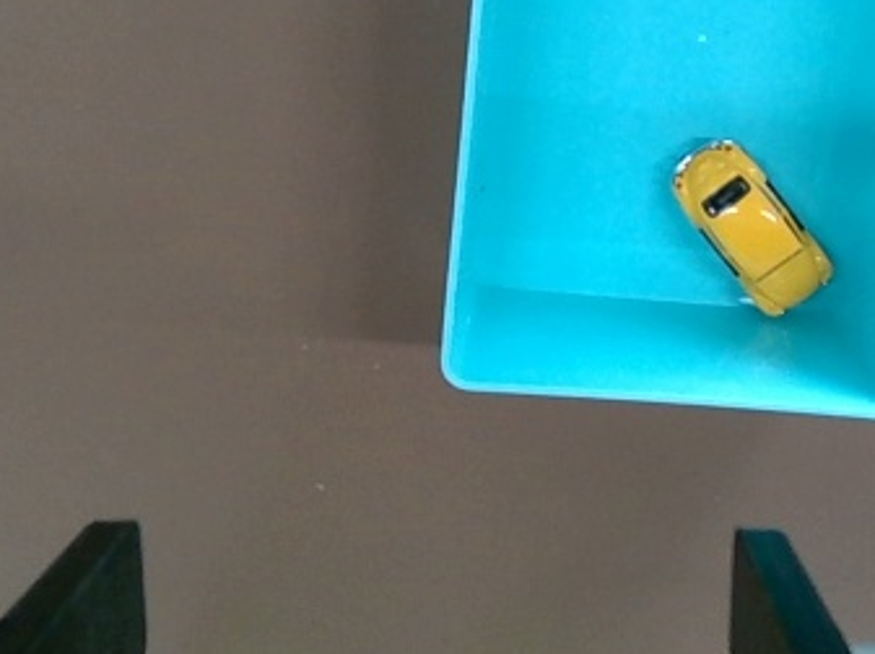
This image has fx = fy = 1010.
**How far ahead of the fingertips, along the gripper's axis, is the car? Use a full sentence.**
Looking down the gripper's axis, the fingertips are behind the car by 36.8 cm.

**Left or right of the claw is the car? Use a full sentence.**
From the hand's current position, the car is to the right.

